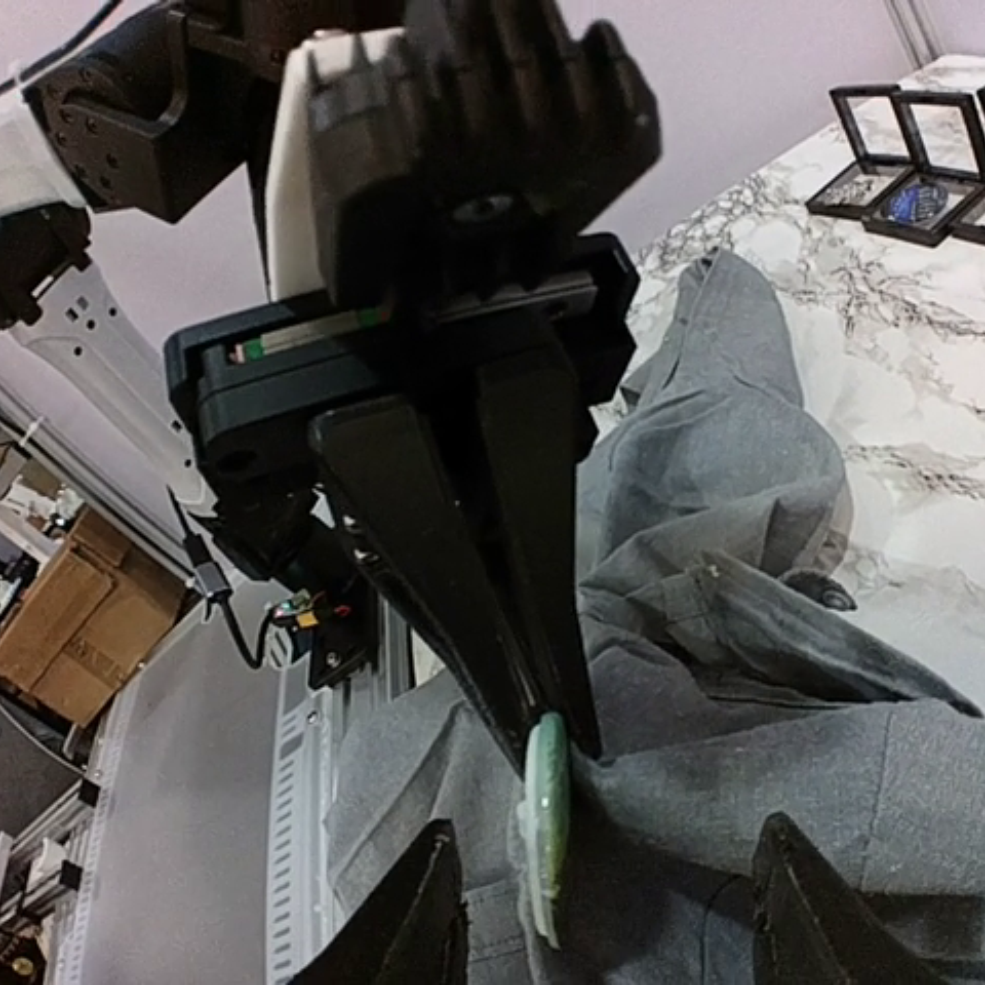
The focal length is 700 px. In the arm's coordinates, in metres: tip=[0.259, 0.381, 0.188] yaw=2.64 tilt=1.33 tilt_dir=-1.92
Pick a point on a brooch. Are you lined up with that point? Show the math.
Brooch: pixel (544, 821)
Where the gripper would land, going straight down: (871, 959)
Gap right in the image ≈ -0.014 m
Gap up in the image ≈ 0.009 m
Image right, in the arm's axes = (cos(yaw), sin(yaw)) = (cos(2.64), sin(2.64)) = (-0.877, 0.481)
Image up, in the arm's axes = (-sin(yaw), cos(yaw)) = (-0.481, -0.877)
Move = gap right * image right + gap up * image up = -0.014 * (-0.877, 0.481) + 0.009 * (-0.481, -0.877) = (0.008, -0.015) m
Goal = tip + move = (0.259, 0.381) + (0.008, -0.015) = (0.267, 0.366) m
Length of the move = sqrt(0.008^2 + (-0.015)^2) = 0.017 m
Lined up (within 0.02 m)? 0.017 < 0.02, so yes
